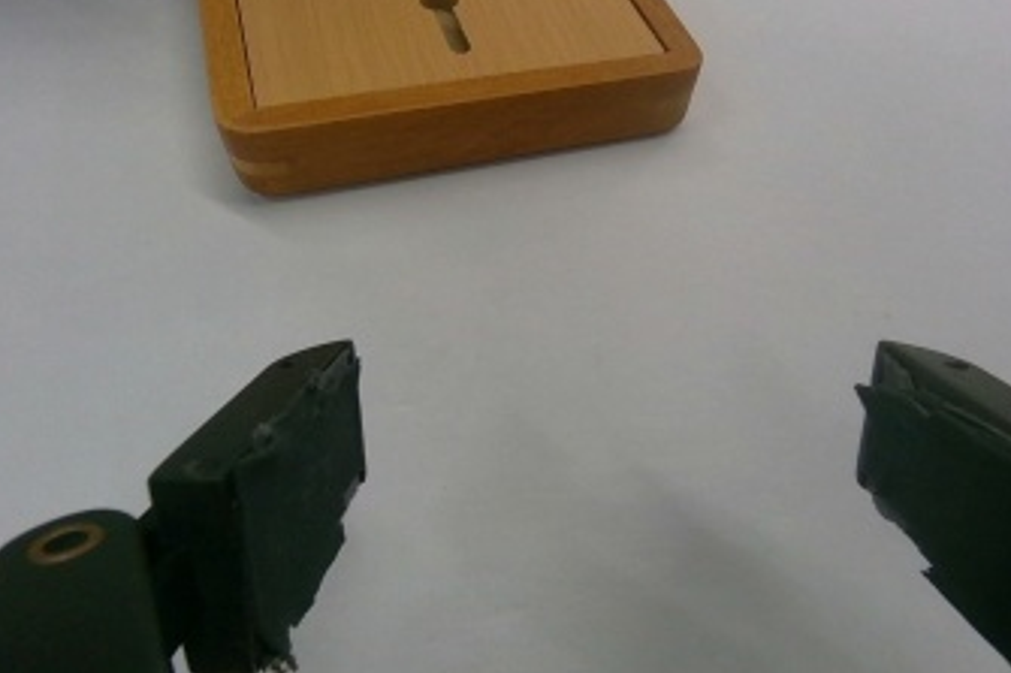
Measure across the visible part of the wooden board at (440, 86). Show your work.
Real size ≈ 11.7 cm
Endpoints: (212, 86), (692, 86)
Size in pixels = 692 - 212 = 480 px
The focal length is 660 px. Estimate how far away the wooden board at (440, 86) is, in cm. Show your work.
Depth = focal length · real size / size in pixels = 660 · 11.7 / 480 = 16.1 cm
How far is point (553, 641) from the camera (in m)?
0.12
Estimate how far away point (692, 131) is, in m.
0.19
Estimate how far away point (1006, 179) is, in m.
0.19
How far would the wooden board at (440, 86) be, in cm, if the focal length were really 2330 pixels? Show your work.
Depth = focal length · real size / size in pixels = 2330 · 11.7 / 480 = 56.8 cm
